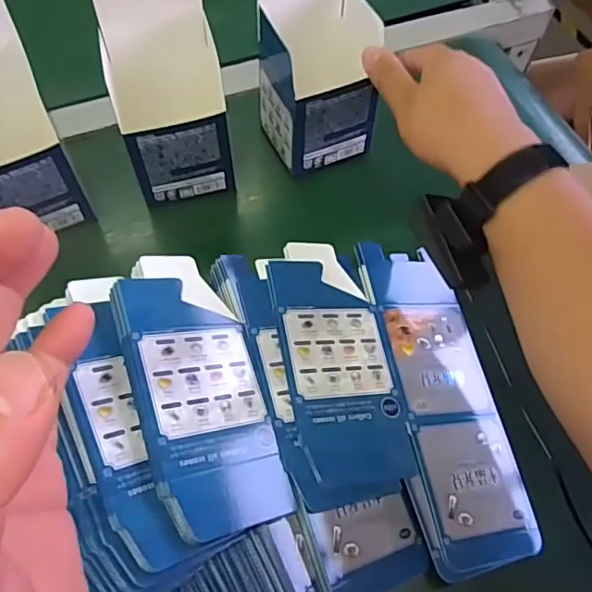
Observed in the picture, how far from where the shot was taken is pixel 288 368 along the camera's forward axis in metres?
0.370

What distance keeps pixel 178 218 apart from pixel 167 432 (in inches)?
9.71

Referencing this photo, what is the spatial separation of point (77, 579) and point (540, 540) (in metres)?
0.312

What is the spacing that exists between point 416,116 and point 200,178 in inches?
7.69

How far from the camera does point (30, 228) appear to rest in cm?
18.5

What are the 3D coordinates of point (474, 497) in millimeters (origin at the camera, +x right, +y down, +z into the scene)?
(118, 133, 369)

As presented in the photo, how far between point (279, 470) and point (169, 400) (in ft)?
0.258

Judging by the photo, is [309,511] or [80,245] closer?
[309,511]

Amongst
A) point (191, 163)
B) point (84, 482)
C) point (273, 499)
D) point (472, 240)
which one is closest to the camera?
point (84, 482)

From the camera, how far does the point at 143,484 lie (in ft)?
0.999

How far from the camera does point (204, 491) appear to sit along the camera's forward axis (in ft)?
1.008

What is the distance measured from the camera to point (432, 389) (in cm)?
40.0

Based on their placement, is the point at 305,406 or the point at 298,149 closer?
the point at 305,406

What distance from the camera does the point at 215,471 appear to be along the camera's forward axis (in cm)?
31.5

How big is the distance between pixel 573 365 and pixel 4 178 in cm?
40.7

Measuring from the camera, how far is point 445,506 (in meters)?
0.358

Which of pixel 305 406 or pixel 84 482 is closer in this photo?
pixel 84 482

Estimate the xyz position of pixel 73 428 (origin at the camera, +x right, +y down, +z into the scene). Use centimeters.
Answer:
(-12.4, 7.4, 31.0)

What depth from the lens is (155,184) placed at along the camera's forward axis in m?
0.473

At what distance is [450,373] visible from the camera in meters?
0.415

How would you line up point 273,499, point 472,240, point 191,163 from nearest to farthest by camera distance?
point 273,499, point 472,240, point 191,163

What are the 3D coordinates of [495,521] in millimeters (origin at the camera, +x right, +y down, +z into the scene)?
(131, 148, 368)

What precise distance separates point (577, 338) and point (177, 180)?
0.329 m
